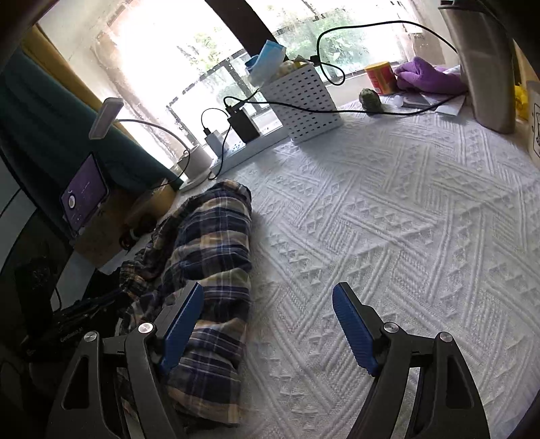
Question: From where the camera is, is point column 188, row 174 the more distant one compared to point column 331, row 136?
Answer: yes

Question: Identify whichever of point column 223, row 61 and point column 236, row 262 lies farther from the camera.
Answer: point column 223, row 61

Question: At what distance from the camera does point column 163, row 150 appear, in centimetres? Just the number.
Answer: 174.2

